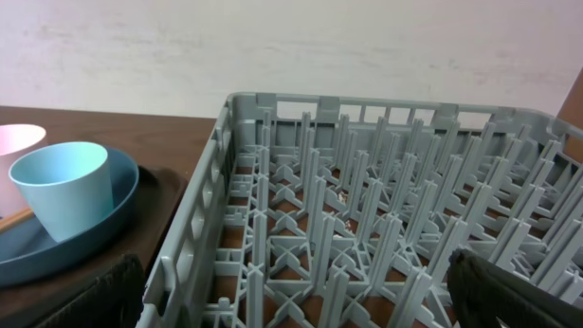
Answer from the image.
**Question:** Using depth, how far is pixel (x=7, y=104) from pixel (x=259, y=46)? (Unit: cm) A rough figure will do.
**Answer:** I'd say 51 centimeters.

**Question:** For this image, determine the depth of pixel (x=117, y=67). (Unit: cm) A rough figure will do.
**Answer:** That's 56 centimeters.

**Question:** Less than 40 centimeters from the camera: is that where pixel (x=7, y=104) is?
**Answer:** Nope.

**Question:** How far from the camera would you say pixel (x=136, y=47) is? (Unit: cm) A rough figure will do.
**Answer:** Looks like 55 centimeters.

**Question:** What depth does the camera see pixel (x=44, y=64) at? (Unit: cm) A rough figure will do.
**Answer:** Its depth is about 56 centimeters.

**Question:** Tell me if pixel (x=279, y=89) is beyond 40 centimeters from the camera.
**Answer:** Yep.

